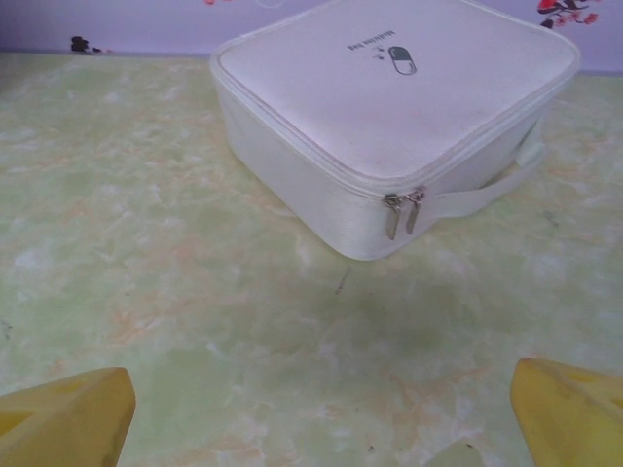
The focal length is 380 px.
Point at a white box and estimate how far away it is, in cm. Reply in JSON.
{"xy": [377, 112], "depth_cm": 26.9}
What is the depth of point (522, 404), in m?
0.089
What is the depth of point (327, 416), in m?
0.239
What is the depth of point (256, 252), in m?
0.312
